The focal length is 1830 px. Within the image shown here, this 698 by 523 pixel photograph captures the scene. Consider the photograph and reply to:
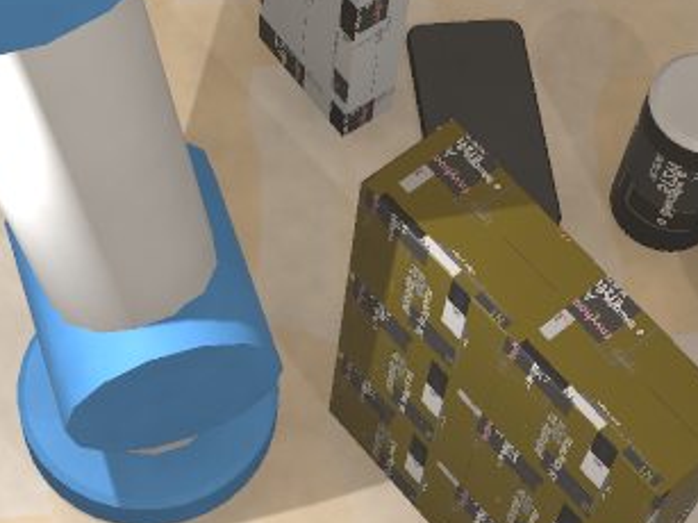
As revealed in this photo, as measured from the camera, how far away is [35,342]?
39.13 inches

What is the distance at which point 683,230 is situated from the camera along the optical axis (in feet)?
3.465

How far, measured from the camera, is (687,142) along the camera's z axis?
3.212 feet

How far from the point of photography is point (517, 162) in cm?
109.7

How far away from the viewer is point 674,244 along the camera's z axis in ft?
3.513
